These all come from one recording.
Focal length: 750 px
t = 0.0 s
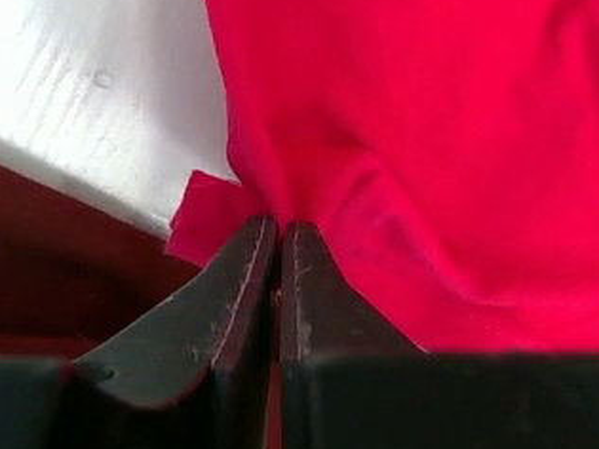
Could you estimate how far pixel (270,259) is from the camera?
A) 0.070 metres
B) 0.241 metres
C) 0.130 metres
C
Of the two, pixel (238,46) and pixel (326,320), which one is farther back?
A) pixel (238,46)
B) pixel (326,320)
A
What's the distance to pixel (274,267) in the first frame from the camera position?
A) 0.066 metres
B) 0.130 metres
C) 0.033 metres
B
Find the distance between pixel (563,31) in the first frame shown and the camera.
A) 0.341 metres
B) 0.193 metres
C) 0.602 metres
B
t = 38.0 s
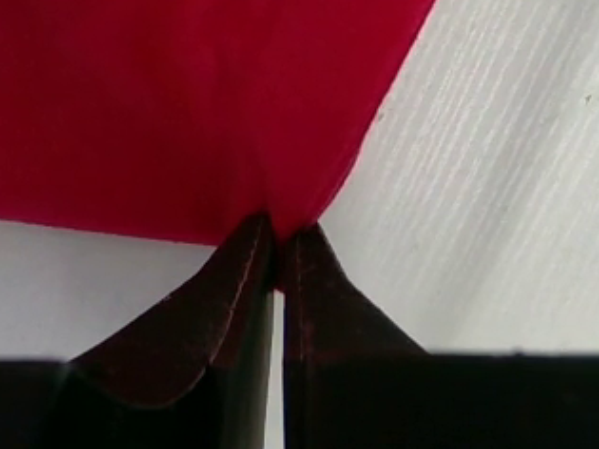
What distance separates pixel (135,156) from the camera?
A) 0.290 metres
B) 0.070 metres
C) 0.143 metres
C
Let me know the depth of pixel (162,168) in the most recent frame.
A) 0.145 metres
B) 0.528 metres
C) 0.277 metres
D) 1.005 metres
A
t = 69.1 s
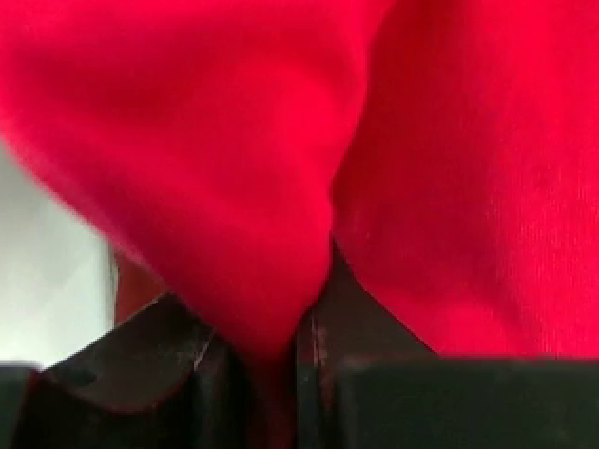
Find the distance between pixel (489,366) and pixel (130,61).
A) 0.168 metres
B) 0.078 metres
B
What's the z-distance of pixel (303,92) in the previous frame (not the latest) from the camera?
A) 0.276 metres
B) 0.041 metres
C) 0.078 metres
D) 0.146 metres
D
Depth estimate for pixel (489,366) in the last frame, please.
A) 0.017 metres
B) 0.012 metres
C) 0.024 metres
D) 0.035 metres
D
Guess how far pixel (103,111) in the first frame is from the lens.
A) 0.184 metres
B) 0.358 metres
A
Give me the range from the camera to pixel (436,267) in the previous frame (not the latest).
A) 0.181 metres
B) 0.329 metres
A
